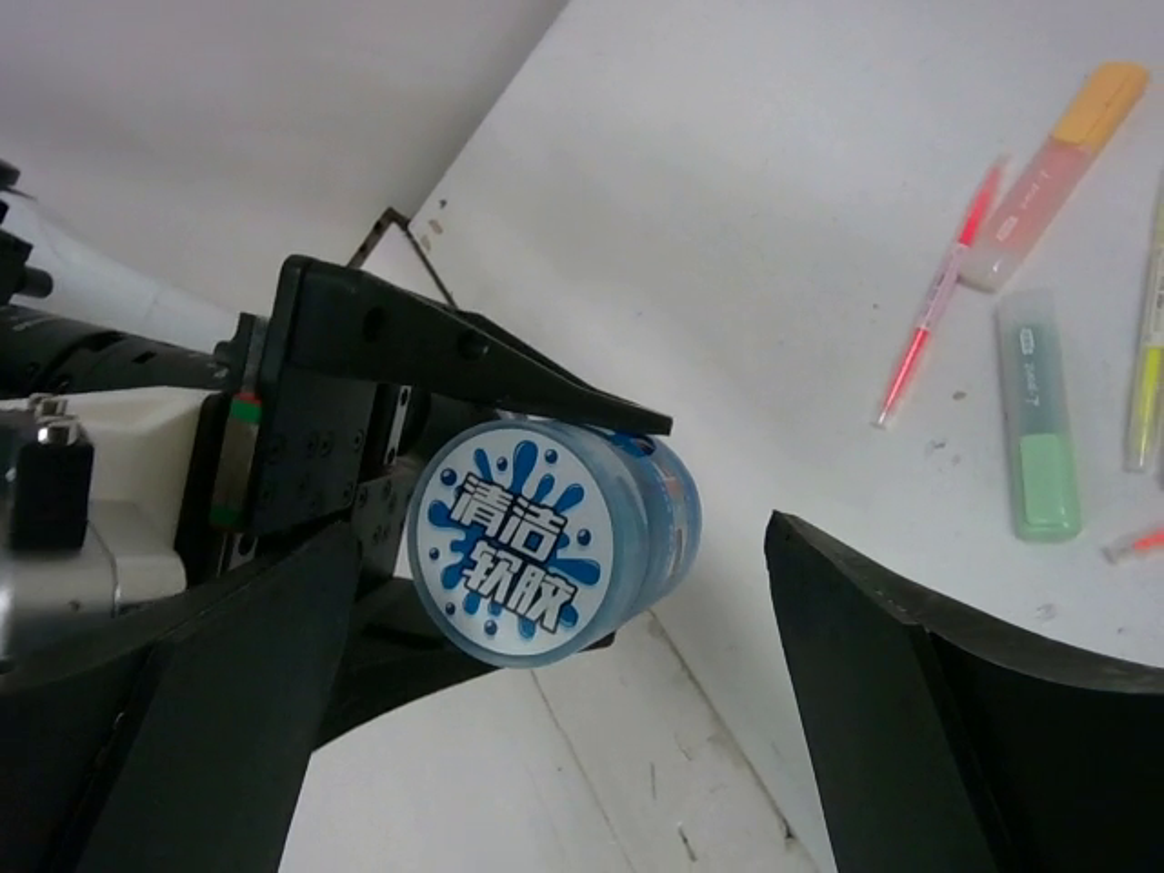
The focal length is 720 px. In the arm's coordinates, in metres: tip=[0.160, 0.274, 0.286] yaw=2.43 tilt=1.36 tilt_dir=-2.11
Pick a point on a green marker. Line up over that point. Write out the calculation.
Green marker: at (1044, 490)
Spot straight below the gripper: (921, 659)
Error right in the picture ≈ 0.069 m
Error up in the picture ≈ 0.062 m
Picture right, in the arm's axes = (cos(yaw), sin(yaw)) = (cos(2.43), sin(2.43)) = (-0.757, 0.653)
Picture up, in the arm's axes = (-sin(yaw), cos(yaw)) = (-0.653, -0.757)
Move = error right · picture right + error up · picture up = 0.069 · (-0.757, 0.653) + 0.062 · (-0.653, -0.757) = (-0.093, -0.002) m
New position = tip + move = (0.160, 0.274) + (-0.093, -0.002) = (0.067, 0.272) m
Distance to move = √((-0.093)² + (-0.002)²) = 0.093 m
Lined up to begin with (within 0.02 m)? 0.093 ≥ 0.02, so no
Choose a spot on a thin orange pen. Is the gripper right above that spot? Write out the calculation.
Thin orange pen: at (943, 282)
Spot straight below the gripper: (921, 659)
Error right in the picture ≈ 0.051 m
Error up in the picture ≈ 0.180 m
Picture right, in the arm's axes = (cos(yaw), sin(yaw)) = (cos(2.43), sin(2.43)) = (-0.757, 0.653)
Picture up, in the arm's axes = (-sin(yaw), cos(yaw)) = (-0.653, -0.757)
Move = error right · picture right + error up · picture up = 0.051 · (-0.757, 0.653) + 0.180 · (-0.653, -0.757) = (-0.156, -0.103) m
New position = tip + move = (0.160, 0.274) + (-0.156, -0.103) = (0.004, 0.171) m
Distance to move = √((-0.156)² + (-0.103)²) = 0.187 m
Lined up (within 0.02 m)? 0.187 ≥ 0.02, so no
